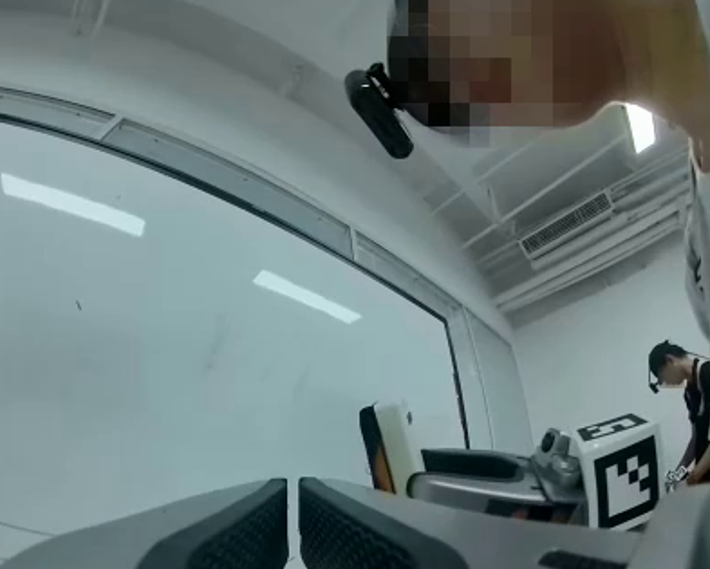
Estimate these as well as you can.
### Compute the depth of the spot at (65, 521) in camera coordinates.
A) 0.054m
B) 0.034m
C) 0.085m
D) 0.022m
C)

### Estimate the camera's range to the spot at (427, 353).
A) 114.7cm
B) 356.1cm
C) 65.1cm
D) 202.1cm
C)

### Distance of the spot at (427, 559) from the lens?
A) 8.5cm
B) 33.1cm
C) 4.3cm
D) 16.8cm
C)

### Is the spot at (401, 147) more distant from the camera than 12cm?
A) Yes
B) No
A)

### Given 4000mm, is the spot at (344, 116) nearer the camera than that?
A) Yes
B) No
A)

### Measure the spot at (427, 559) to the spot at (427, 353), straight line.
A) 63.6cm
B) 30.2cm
A)

